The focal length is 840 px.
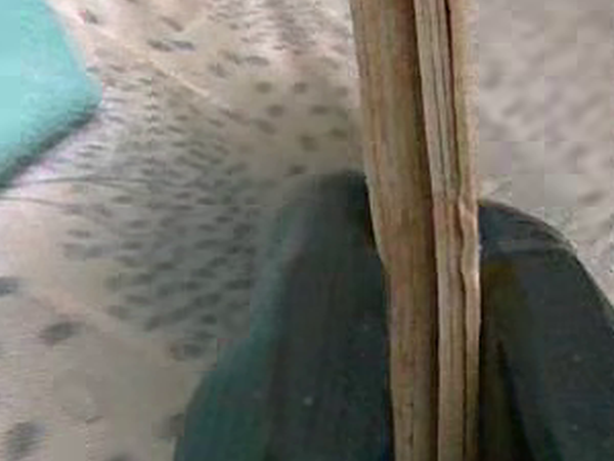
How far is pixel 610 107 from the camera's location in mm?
424

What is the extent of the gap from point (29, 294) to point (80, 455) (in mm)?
37

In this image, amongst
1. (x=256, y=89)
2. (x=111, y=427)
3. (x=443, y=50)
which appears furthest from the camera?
(x=256, y=89)

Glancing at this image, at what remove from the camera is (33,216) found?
7.43 inches

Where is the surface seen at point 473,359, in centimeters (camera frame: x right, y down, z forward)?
(1.4, 1.1, 7.0)

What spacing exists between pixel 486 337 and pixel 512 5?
0.429 meters

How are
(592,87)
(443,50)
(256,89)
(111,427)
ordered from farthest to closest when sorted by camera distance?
(592,87) → (256,89) → (111,427) → (443,50)

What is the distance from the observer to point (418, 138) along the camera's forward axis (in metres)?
0.071

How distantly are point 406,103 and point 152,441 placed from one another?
4.55 inches

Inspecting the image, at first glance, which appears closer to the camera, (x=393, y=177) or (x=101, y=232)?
(x=393, y=177)

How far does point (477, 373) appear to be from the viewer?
2.77 inches

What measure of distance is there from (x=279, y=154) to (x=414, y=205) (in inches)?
7.25

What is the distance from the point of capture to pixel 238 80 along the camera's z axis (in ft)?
0.891

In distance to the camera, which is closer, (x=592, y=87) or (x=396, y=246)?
(x=396, y=246)

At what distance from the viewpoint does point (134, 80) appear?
0.243 m

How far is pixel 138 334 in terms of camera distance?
18.2cm

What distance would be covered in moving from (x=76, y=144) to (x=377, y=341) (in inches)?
6.34

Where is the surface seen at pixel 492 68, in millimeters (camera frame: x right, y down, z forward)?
(88, -76, 383)

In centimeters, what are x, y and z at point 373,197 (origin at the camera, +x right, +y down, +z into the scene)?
(0.6, -0.3, 7.3)

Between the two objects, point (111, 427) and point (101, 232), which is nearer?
point (111, 427)

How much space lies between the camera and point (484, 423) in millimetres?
68

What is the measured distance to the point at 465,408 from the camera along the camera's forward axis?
0.071 metres
